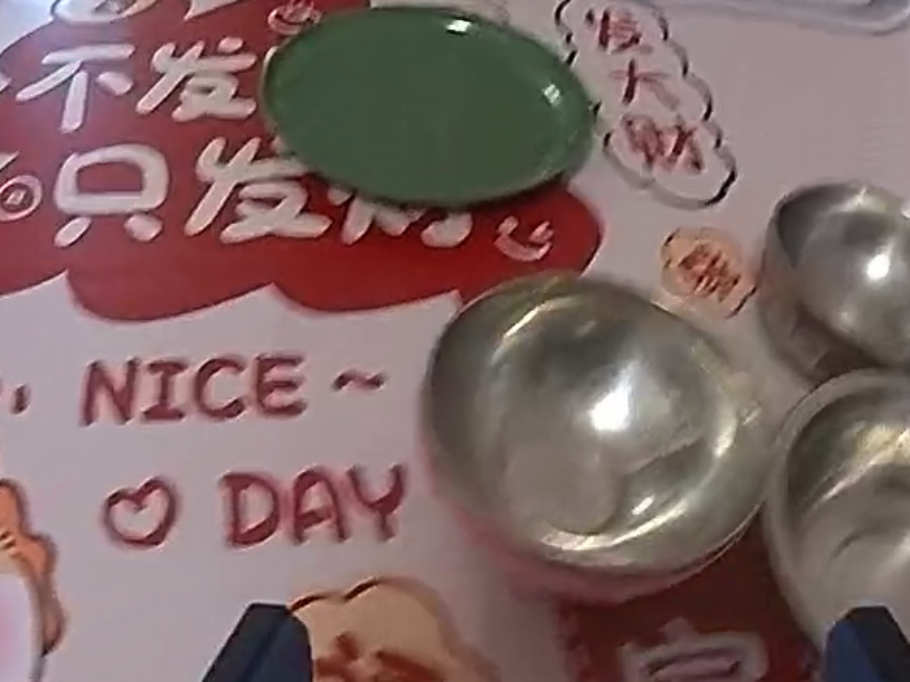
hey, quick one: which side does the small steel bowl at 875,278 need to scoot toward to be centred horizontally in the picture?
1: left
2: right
1
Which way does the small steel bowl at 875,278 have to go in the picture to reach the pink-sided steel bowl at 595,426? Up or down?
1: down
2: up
1
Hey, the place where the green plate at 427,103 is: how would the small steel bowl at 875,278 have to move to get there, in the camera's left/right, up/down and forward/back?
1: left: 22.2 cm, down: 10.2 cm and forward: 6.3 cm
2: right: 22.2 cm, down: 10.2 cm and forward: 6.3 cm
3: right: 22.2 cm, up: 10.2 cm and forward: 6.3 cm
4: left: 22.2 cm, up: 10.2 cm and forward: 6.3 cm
4
